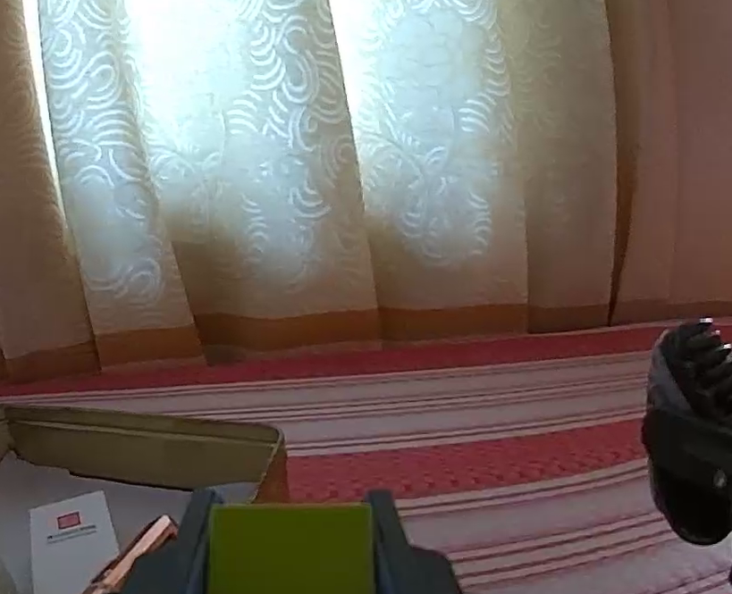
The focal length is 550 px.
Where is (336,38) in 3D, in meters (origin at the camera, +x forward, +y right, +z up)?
(0.407, -0.018, 0.210)

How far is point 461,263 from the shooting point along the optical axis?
491 mm

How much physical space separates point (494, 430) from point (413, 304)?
178 millimetres

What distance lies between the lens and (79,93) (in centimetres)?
35.5

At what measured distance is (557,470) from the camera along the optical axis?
0.30 meters

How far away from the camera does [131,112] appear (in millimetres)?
385

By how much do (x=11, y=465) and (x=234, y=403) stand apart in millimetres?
172

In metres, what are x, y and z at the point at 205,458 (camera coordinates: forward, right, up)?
(0.266, -0.083, -0.084)

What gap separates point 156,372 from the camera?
44.5 centimetres

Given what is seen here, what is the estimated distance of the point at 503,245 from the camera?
491 millimetres

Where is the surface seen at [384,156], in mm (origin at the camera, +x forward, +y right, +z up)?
(464, 18, 122)

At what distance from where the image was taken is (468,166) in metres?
0.46

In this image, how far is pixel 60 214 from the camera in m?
0.40

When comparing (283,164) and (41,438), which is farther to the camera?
(283,164)

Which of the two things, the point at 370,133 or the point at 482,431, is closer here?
the point at 482,431

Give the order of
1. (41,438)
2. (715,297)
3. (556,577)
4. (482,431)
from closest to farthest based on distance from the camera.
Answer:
(556,577), (41,438), (482,431), (715,297)

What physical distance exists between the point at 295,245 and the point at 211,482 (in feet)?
0.75

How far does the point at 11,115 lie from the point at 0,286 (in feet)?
0.49

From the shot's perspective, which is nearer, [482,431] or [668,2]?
[482,431]

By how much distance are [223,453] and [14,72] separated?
0.34 metres

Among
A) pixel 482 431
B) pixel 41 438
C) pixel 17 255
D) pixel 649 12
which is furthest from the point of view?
pixel 649 12

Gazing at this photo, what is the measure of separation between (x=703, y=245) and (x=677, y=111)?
6.32 inches

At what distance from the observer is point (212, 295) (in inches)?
18.36
